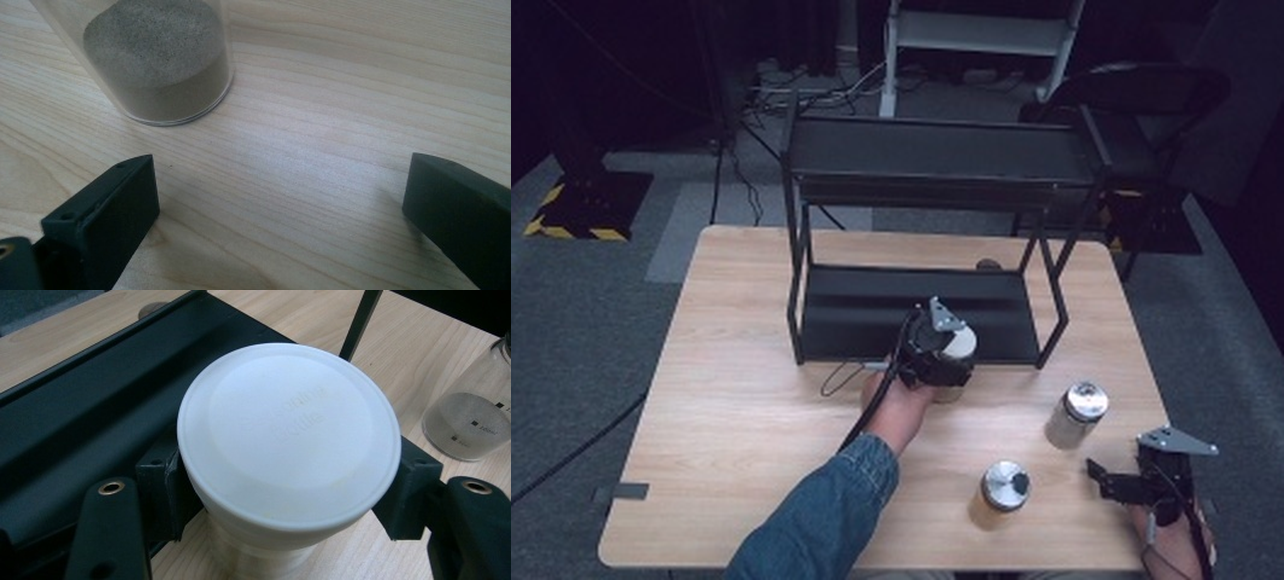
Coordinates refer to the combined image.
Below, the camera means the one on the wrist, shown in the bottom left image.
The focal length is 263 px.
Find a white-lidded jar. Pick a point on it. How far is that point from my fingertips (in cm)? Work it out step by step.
Where the fingertips would meet: at (277, 452), depth ≈ 11.4 cm
White-lidded jar: at (289, 440), depth ≈ 7.1 cm
Ahead = object depth - fingertip depth = 7.1 - 11.4 = -4.3 cm
Right of the fingertips ≈ 0.0 cm
Down from the fingertips ≈ -0.6 cm
Total distance = √(ahead² + right² + down²) = √((-4.3)² + 0.0² + (-0.6)²) = 4.3 cm
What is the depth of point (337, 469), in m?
0.067
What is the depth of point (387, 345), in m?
0.310
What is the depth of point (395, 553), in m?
0.185
